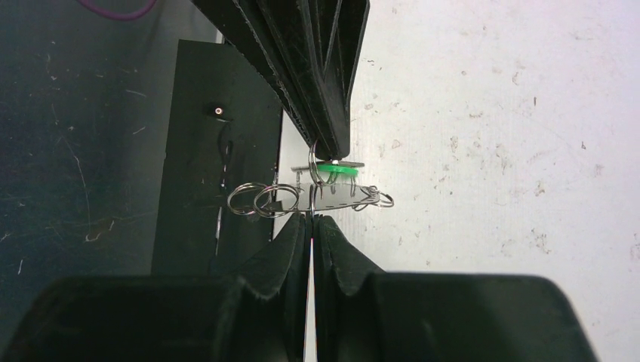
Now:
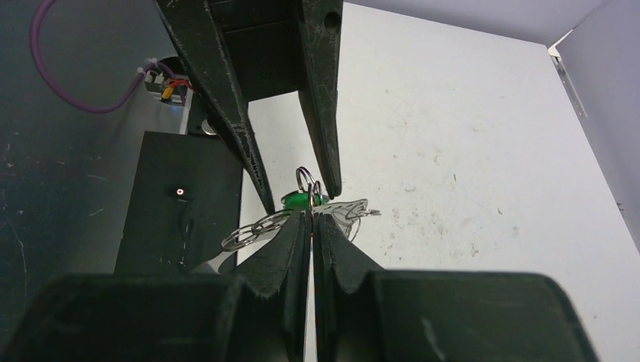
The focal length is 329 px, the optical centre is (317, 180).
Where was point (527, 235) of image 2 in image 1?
[612, 176]
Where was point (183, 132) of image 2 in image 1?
[220, 40]
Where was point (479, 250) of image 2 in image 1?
[546, 190]
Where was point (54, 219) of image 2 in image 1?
[101, 136]
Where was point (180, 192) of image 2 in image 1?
[219, 111]
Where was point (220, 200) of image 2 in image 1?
[259, 121]
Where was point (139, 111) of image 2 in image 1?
[171, 15]
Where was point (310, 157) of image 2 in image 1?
[361, 73]
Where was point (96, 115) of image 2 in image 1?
[128, 20]
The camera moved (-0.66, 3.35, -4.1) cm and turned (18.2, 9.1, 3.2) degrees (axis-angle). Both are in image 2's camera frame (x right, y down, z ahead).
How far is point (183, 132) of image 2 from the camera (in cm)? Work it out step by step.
Same point in image 1: (220, 40)
Lens distortion: small
Without the rotation = (220, 40) rotated by (-18.2, -9.1, -3.2) degrees = (165, 154)
Disparity in y = 154 - 132 = 22 px
Pixels from centre = 154 - 180 = -26 px
Depth = (focal length · move down - pixels from centre · move ahead) / disparity = (329 · 3.35 - (-26) · (-4.1)) / 22 = (1102.15 - 106.6) / 22 = 995.55 / 22 = 45.3 cm
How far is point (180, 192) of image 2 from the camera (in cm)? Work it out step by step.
Same point in image 1: (219, 111)
Lens distortion: small
Without the rotation = (219, 111) rotated by (-18.2, -9.1, -3.2) degrees = (159, 223)
Disparity in y = 223 - 192 = 31 px
Pixels from centre = 223 - 180 = 43 px
Depth = (focal length · move down - pixels from centre · move ahead) / disparity = (329 · 3.35 - 43 · (-4.1)) / 31 = (1102.15 - (-176.3)) / 31 = 1278.45 / 31 = 41.2 cm
